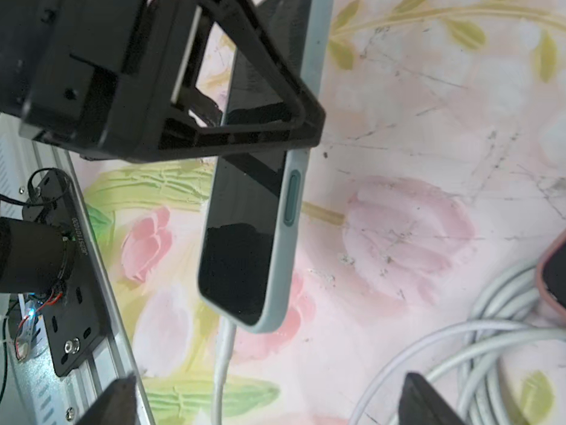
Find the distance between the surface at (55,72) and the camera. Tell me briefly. Somewhere near 4.0 in.
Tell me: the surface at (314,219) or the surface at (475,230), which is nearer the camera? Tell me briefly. The surface at (475,230) is closest.
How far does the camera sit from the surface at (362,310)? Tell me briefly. Roughly 9.6 in from the viewpoint.
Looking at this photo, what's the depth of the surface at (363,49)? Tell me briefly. Somewhere near 10.6 in.
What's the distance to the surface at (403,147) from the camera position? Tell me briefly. 9.7 in from the camera.
